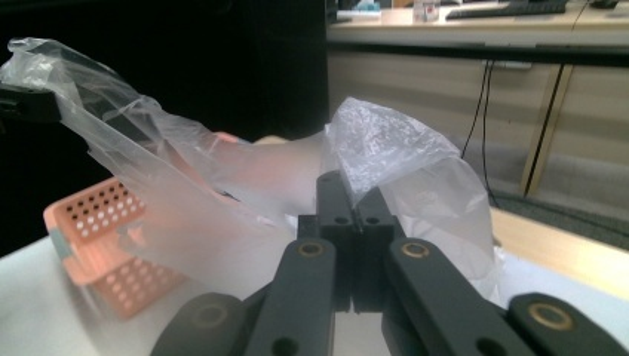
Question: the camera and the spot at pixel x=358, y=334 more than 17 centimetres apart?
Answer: Yes.

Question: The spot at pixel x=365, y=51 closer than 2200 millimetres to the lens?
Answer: Yes.

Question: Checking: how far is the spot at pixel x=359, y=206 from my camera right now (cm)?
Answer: 9 centimetres.

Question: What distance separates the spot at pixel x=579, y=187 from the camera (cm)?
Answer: 141 centimetres.

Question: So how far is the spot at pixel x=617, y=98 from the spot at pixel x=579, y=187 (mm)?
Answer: 445 millimetres.

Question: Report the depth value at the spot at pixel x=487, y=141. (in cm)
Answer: 146 centimetres.

